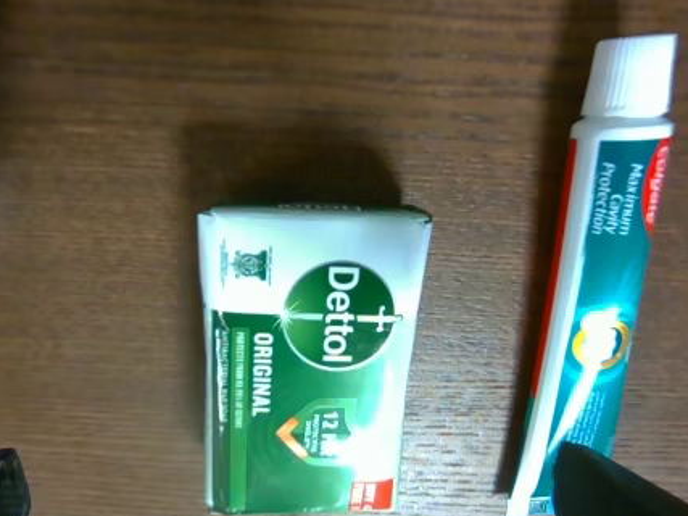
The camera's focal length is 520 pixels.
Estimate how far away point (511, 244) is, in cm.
15.3
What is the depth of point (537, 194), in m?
0.149
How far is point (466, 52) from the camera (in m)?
0.138
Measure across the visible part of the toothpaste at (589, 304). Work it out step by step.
Real span: about 14.1 cm
Edge pixels: (550, 512), (640, 36)
Span in pixels = sqrt((640 - 550)^2 + (512 - 36)^2) = 484 px
